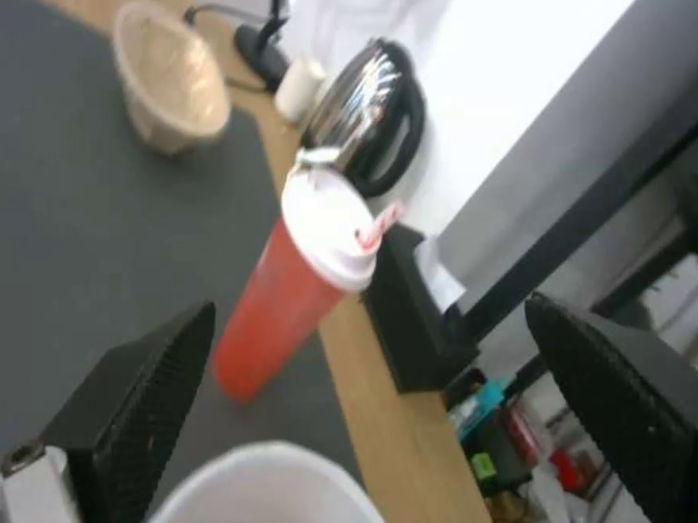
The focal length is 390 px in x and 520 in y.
> From where the camera stands, is the spot at (642,284) or the spot at (219,248) closer? Format: JSON
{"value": "spot at (219,248)"}
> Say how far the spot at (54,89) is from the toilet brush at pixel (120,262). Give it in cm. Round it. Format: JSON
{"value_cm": null}
> Next, the distance between the spot at (246,213) and the red cup at pixel (282,315). Give it in cm. Round it. Format: JSON
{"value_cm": 27}
